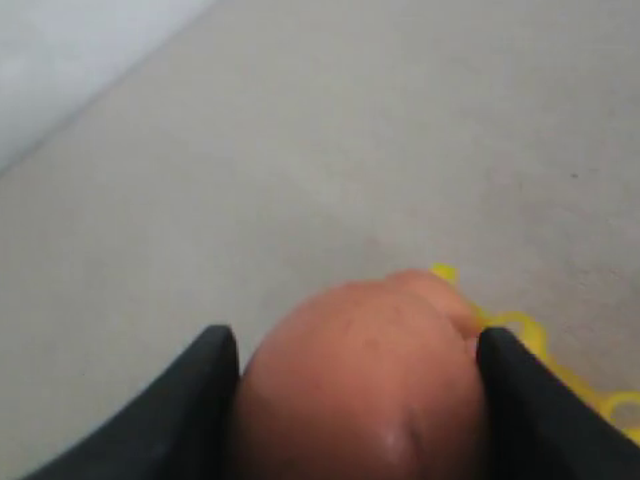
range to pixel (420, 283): 229 millimetres
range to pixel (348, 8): 547 millimetres
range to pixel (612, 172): 301 millimetres
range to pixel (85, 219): 526 millimetres
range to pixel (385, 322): 98 millimetres
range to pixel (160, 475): 79 millimetres
